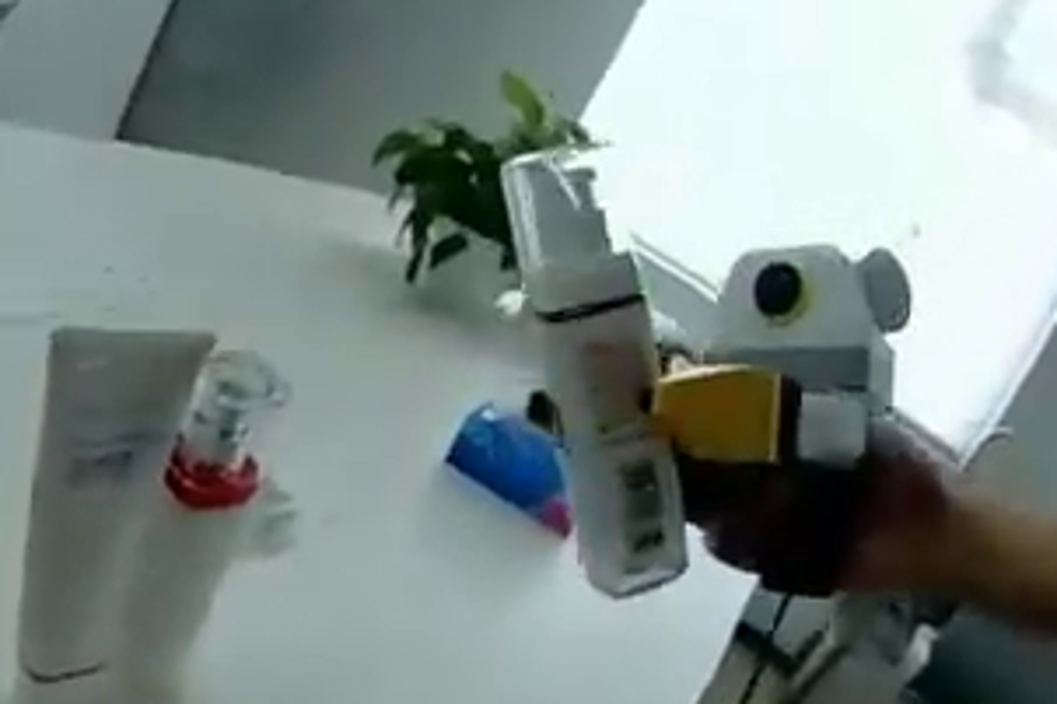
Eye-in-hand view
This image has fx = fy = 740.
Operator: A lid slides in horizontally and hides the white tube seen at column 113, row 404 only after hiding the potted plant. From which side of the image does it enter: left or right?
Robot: right
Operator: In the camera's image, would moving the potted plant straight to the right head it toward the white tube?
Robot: no
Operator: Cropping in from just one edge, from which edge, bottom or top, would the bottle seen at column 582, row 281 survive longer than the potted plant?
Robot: top
